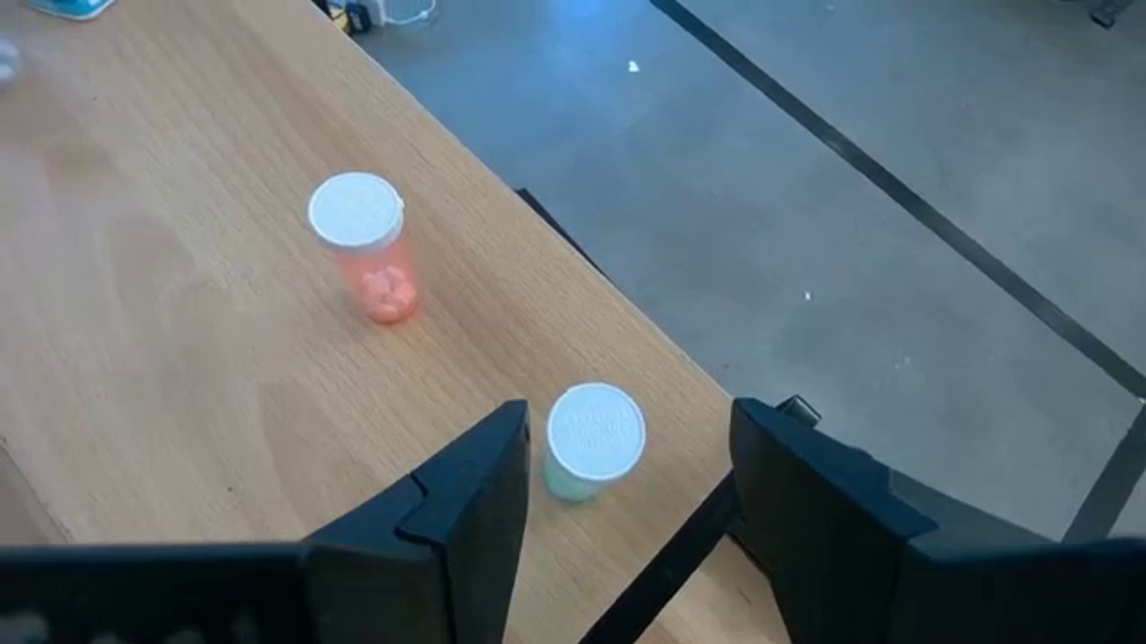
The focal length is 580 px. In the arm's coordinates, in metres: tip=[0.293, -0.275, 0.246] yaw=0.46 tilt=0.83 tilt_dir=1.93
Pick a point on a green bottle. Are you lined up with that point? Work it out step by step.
Green bottle: pixel (591, 440)
Going straight down, the gripper lands at: (606, 474)
Gap right in the image ≈ -0.004 m
Gap up in the image ≈ 0.008 m
Image right, in the arm's axes = (cos(yaw), sin(yaw)) = (cos(0.46), sin(0.46)) = (0.896, 0.444)
Image up, in the arm's axes = (-sin(yaw), cos(yaw)) = (-0.444, 0.896)
Move = gap right * image right + gap up * image up = -0.004 * (0.896, 0.444) + 0.008 * (-0.444, 0.896) = (-0.007, 0.005) m
Goal = tip + move = (0.293, -0.275) + (-0.007, 0.005) = (0.286, -0.270) m
Length of the move = sqrt((-0.007)^2 + 0.005^2) = 0.009 m
Lined up (within 0.02 m)? 0.009 < 0.02, so yes
